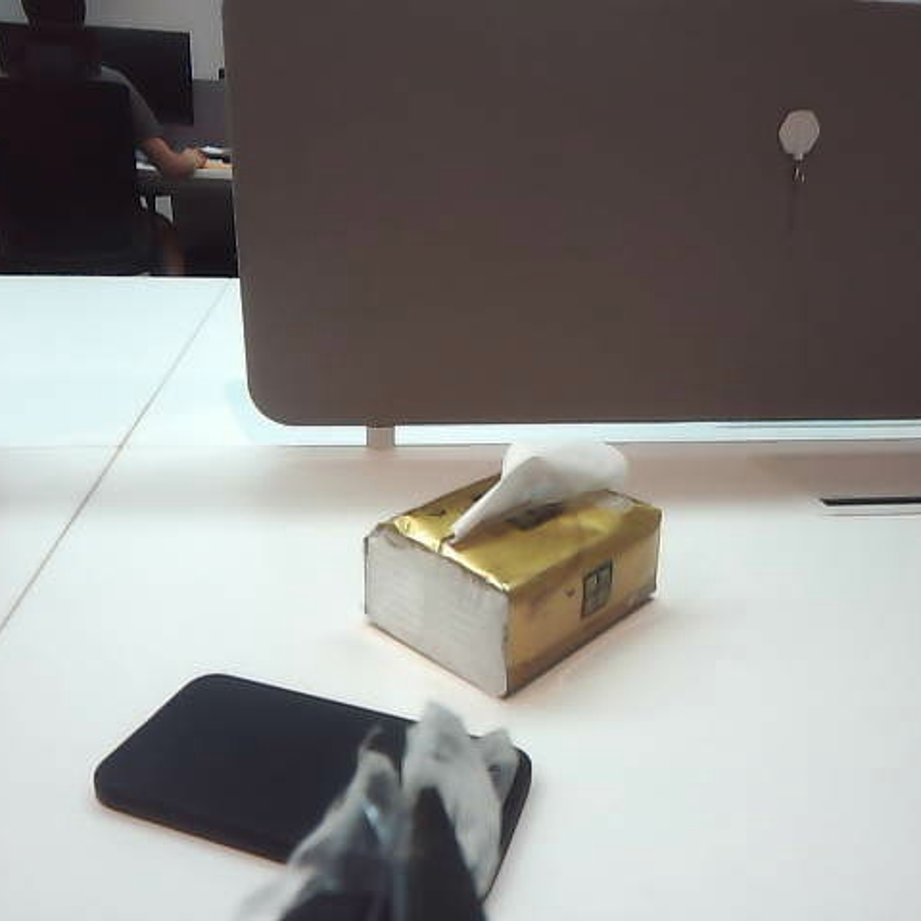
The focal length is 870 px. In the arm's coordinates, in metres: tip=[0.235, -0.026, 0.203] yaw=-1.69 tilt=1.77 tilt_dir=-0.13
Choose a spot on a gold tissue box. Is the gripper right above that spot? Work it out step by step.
Gold tissue box: at (501, 603)
Going straight down, the gripper lands: below the picture
Error right in the picture ≈ 0.016 m
Error up in the picture ≈ 0.277 m
Picture right, in the arm's axes = (cos(yaw), sin(yaw)) = (cos(-1.69), sin(-1.69)) = (-0.119, -0.993)
Picture up, in the arm's axes = (-sin(yaw), cos(yaw)) = (0.993, -0.119)
Move = error right * picture right + error up * picture up = 0.016 * (-0.119, -0.993) + 0.277 * (0.993, -0.119) = (0.273, -0.049) m
Target = tip + move = (0.235, -0.026) + (0.273, -0.049) = (0.508, -0.075) m
Length of the move = sqrt(0.273^2 + (-0.049)^2) = 0.277 m
Lined up (within 0.02 m)? 0.277 >= 0.02, so no
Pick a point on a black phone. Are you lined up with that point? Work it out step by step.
Black phone: at (242, 762)
Going straight down, the gripper lands: below the picture
Error right in the picture ≈ -0.087 m
Error up in the picture ≈ 0.217 m
Picture right, in the arm's axes = (cos(yaw), sin(yaw)) = (cos(-1.69), sin(-1.69)) = (-0.119, -0.993)
Picture up, in the arm's axes = (-sin(yaw), cos(yaw)) = (0.993, -0.119)
Move = error right * picture right + error up * picture up = -0.087 * (-0.119, -0.993) + 0.217 * (0.993, -0.119) = (0.226, 0.061) m
Target = tip + move = (0.235, -0.026) + (0.226, 0.061) = (0.461, 0.035) m
Length of the move = sqrt(0.226^2 + 0.061^2) = 0.234 m
Lined up (within 0.02 m)? 0.234 >= 0.02, so no
